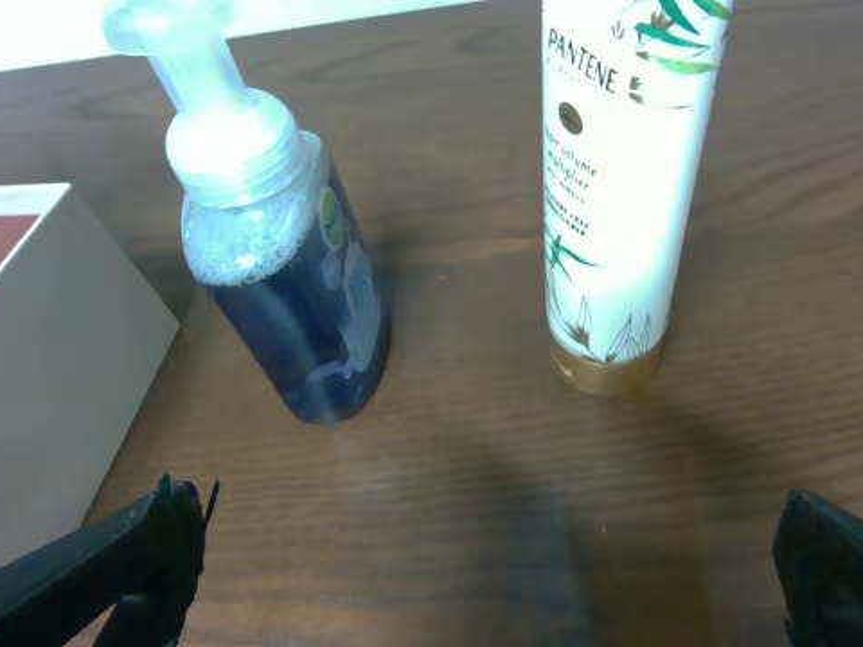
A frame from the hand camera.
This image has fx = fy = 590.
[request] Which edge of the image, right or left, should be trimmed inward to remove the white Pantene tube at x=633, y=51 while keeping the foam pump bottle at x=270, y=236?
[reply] right
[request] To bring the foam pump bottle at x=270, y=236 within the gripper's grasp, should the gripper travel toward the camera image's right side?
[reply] no
